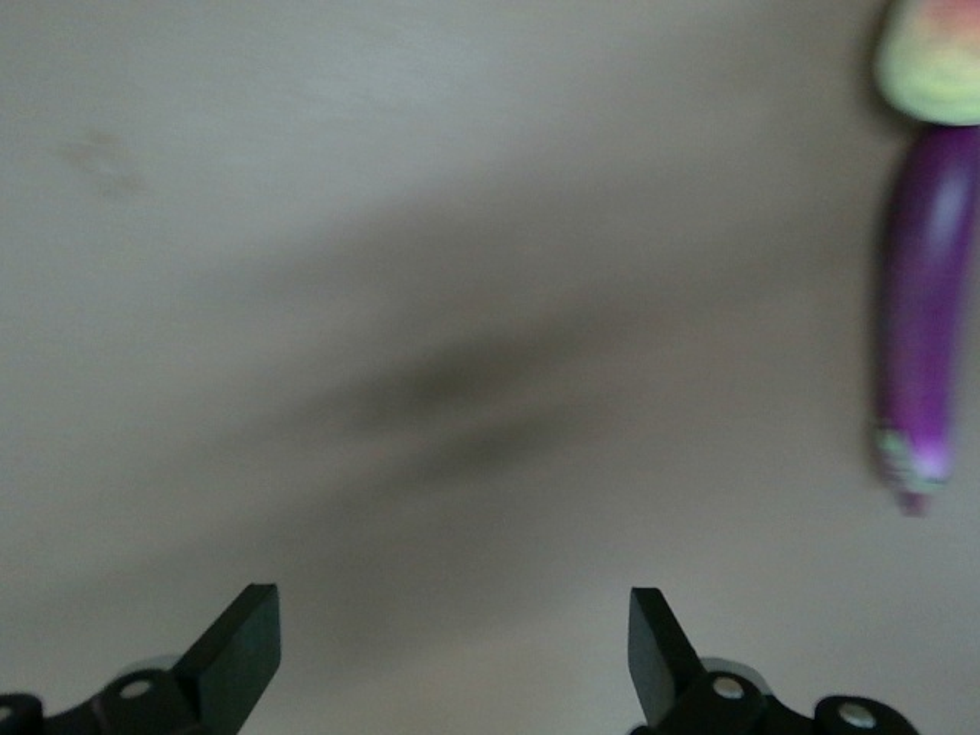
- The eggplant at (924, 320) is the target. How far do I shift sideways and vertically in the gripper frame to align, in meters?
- 0.244 m right; 0.077 m up
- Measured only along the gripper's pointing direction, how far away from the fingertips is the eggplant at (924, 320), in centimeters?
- 16.4 cm
